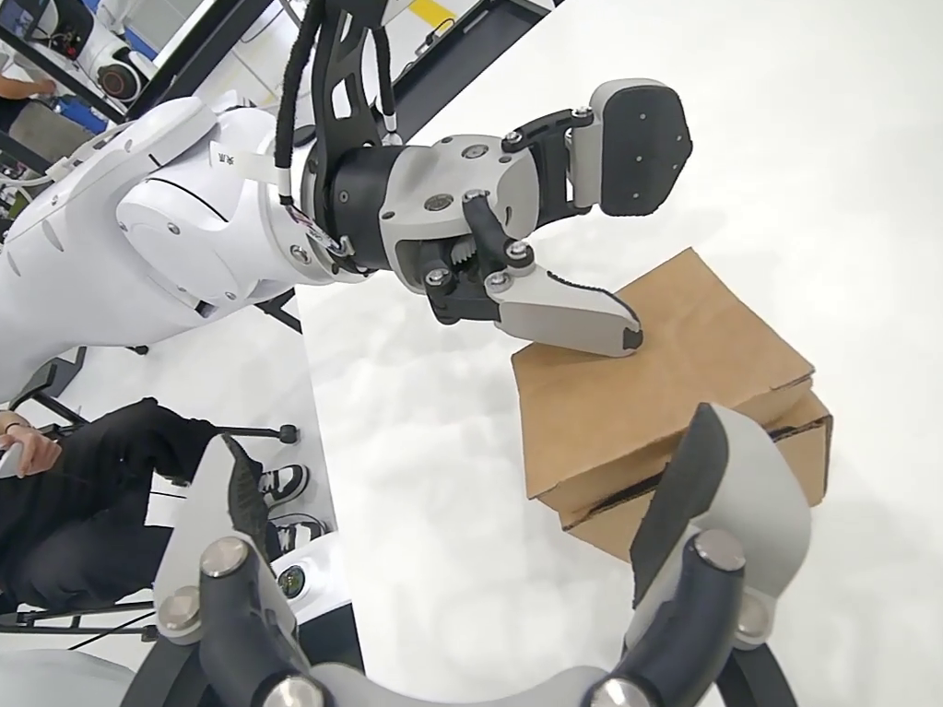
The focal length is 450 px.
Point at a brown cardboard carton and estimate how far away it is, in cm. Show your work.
Position in the image: (603, 424)
Opposite edges: (525, 460), (759, 318)
Span in pixels = √((759 − 525)² + (460 − 318)²) = 274 px
Physical span ≈ 8.7 cm
Distance = focal length × physical span / span in pixels = 450 × 8.7 / 274 = 14.3 cm
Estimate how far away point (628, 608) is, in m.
0.207
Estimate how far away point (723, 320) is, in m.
0.136
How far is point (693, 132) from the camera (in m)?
0.287
